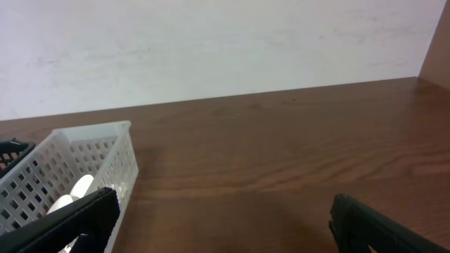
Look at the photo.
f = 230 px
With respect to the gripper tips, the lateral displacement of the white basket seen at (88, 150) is 21 centimeters left.
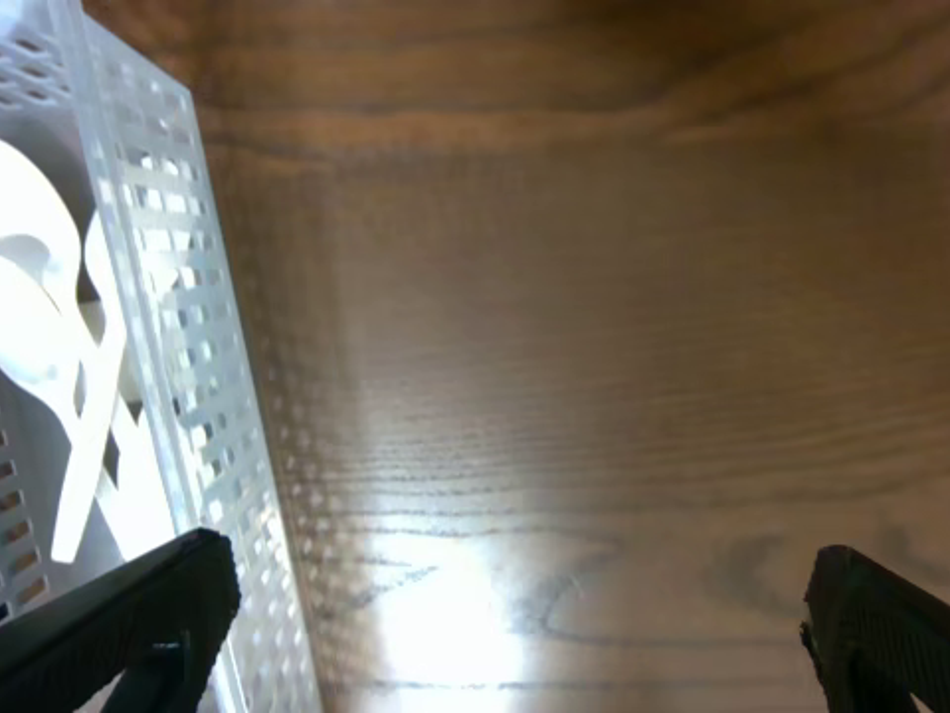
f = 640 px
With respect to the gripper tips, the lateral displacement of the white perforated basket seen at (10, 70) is 18 centimeters left.
